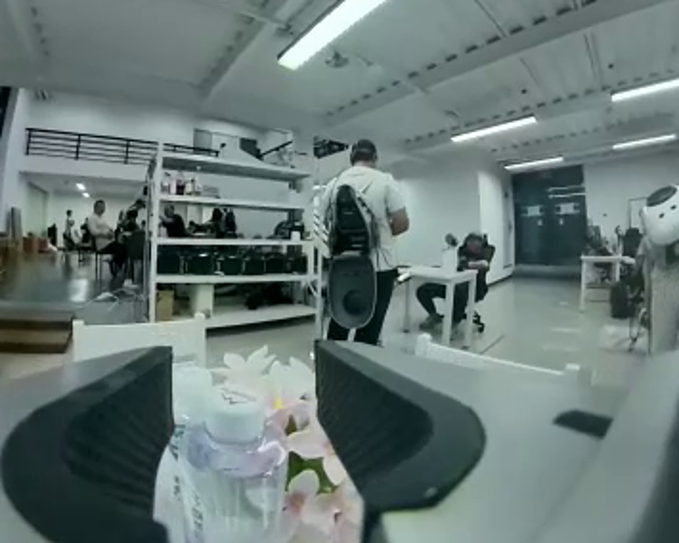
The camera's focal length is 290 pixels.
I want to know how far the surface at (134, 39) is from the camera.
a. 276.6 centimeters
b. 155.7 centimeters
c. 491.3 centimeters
b

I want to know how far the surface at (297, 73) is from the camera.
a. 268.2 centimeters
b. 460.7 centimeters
a

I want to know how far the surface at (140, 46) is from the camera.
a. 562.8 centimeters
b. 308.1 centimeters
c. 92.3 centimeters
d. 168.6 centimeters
d

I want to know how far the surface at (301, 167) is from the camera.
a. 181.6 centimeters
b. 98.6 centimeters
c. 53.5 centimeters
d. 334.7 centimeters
d

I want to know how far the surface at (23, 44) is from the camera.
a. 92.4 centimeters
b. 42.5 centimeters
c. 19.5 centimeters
a

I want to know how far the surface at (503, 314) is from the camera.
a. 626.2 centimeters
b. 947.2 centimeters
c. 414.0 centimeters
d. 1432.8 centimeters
c

